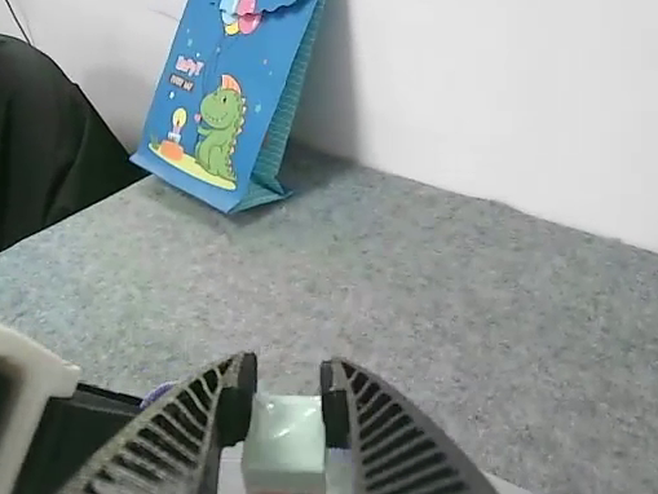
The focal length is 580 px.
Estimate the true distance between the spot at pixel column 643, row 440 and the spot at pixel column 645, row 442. 0.2 cm
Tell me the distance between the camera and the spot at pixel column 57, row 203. 89.1 cm
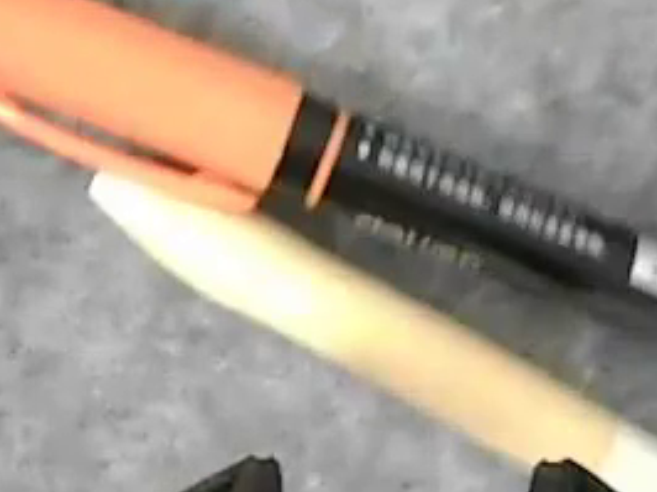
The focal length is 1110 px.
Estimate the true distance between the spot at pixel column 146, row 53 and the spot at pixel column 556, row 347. 6.0 cm
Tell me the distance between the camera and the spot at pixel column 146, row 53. 11.7 cm
